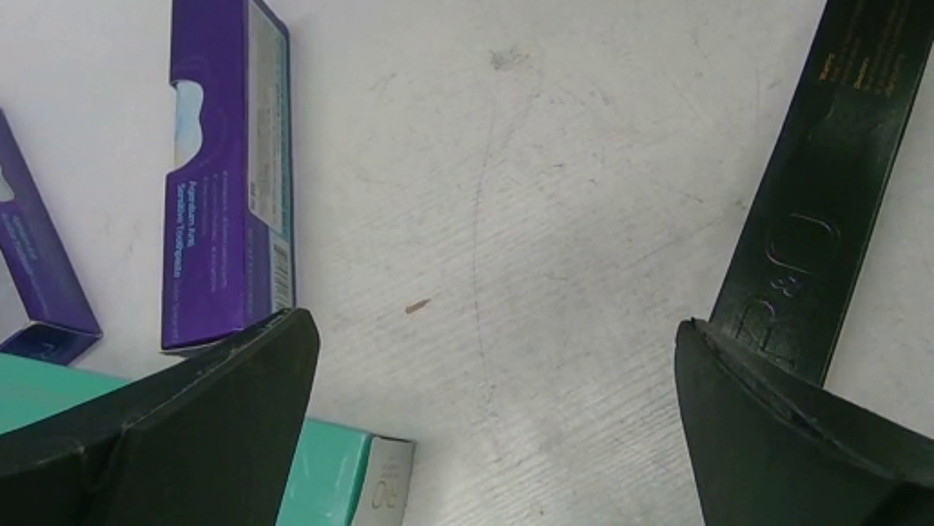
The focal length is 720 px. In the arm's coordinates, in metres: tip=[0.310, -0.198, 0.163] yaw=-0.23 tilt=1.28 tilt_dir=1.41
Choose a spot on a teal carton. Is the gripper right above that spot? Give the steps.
Teal carton: pixel (345, 497)
Spot straight below the gripper: (593, 432)
Offset right in the image ~ -0.080 m
Offset up in the image ~ -0.027 m
Image right, in the arm's axes = (cos(yaw), sin(yaw)) = (cos(-0.23), sin(-0.23)) = (0.974, -0.228)
Image up, in the arm's axes = (-sin(yaw), cos(yaw)) = (0.228, 0.974)
Move = offset right * image right + offset up * image up = -0.080 * (0.974, -0.228) + (-0.027) * (0.228, 0.974) = (-0.084, -0.008) m
Goal = tip + move = (0.310, -0.198) + (-0.084, -0.008) = (0.226, -0.206) m
Length of the move = sqrt((-0.084)**2 + (-0.008)**2) = 0.084 m
Lined up (within 0.02 m)? 0.084 >= 0.02, so no
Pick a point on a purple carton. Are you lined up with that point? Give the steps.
Purple carton: pixel (227, 271)
Spot straight below the gripper: (593, 432)
Offset right in the image ~ -0.141 m
Offset up in the image ~ 0.060 m
Image right, in the arm's axes = (cos(yaw), sin(yaw)) = (cos(-0.23), sin(-0.23)) = (0.974, -0.228)
Image up, in the arm's axes = (-sin(yaw), cos(yaw)) = (0.228, 0.974)
Move = offset right * image right + offset up * image up = -0.141 * (0.974, -0.228) + 0.060 * (0.228, 0.974) = (-0.124, 0.091) m
Goal = tip + move = (0.310, -0.198) + (-0.124, 0.091) = (0.186, -0.107) m
Length of the move = sqrt((-0.124)**2 + 0.091**2) = 0.154 m
Lined up (within 0.02 m)? 0.154 >= 0.02, so no
